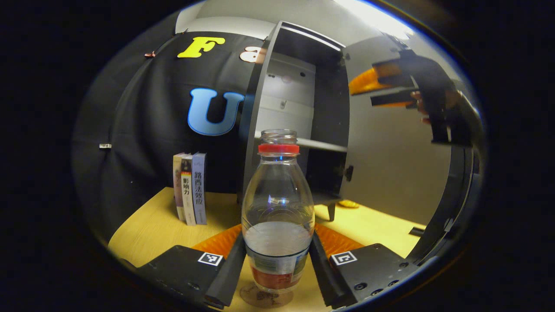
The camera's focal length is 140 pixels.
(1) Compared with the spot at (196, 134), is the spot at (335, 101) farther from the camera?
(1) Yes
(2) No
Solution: (2)
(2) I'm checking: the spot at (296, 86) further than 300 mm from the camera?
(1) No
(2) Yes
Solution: (2)
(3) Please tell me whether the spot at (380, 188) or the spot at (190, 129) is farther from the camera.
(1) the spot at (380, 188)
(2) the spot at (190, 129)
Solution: (2)
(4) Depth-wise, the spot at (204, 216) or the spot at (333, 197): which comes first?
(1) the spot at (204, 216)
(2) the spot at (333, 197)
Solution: (1)
